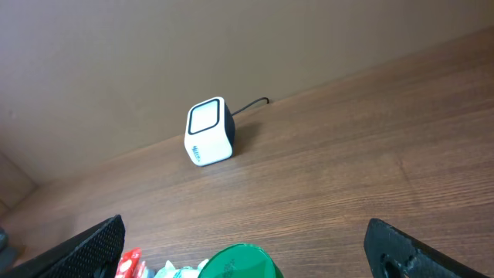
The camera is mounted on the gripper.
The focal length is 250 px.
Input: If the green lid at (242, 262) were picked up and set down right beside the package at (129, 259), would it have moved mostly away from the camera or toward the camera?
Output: Away from the camera
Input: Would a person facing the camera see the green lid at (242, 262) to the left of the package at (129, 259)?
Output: Yes
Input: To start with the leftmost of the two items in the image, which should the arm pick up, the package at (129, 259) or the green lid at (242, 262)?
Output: The package
